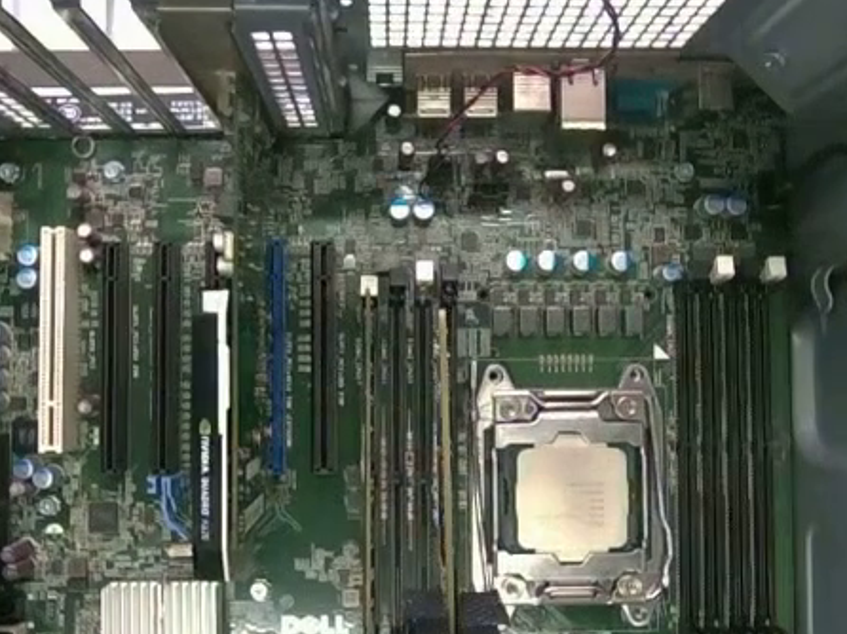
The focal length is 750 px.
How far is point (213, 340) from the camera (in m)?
0.23
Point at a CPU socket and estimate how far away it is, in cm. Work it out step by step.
Position in the image: (568, 507)
Edges: (571, 390), (571, 602)
Size in pixels = 602 - 390 = 212 px
Real size ≈ 8.2 cm
Depth = focal length × real size / size in pixels = 750 × 8.2 / 212 = 29.0 cm
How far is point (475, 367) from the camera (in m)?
0.29
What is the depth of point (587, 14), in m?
0.24
